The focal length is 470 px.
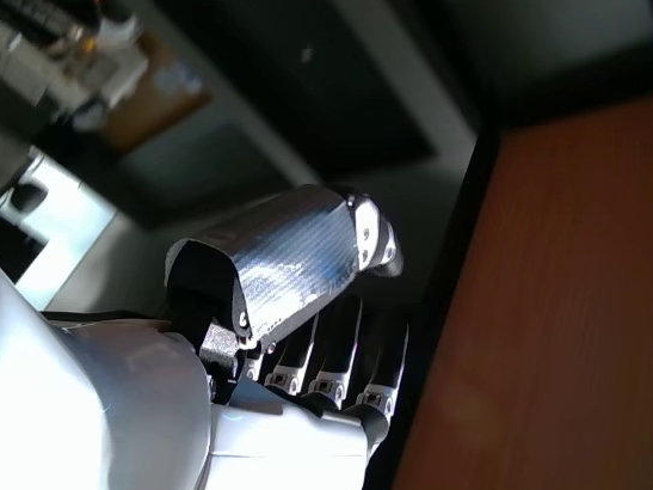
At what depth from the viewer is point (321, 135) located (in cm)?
296.6

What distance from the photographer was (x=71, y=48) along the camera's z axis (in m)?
1.233

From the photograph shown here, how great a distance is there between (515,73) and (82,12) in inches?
41.81

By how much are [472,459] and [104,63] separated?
12.609ft

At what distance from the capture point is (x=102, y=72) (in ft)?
11.450

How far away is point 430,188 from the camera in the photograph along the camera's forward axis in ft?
9.374

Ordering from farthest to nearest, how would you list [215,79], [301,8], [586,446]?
[215,79]
[301,8]
[586,446]

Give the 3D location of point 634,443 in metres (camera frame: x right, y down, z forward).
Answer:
(0.279, 0.180, 0.422)

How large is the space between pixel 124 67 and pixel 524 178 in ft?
11.883

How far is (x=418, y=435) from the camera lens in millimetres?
578

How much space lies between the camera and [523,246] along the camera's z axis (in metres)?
0.663

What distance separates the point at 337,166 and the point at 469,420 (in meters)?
2.678

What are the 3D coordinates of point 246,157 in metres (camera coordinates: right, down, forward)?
(-0.669, -0.728, 3.909)

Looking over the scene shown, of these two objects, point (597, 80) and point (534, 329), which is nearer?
point (534, 329)

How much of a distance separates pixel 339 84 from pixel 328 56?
0.557 feet

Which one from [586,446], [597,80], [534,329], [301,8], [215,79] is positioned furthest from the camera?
[215,79]

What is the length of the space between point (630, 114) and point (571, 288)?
302 millimetres

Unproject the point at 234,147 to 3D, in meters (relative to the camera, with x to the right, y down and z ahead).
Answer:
(-0.764, -0.803, 3.883)

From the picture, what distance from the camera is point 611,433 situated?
1.447ft

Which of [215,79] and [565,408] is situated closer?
[565,408]

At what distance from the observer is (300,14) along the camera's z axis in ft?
7.613

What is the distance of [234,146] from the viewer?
387.0 centimetres

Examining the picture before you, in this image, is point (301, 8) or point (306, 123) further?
point (306, 123)
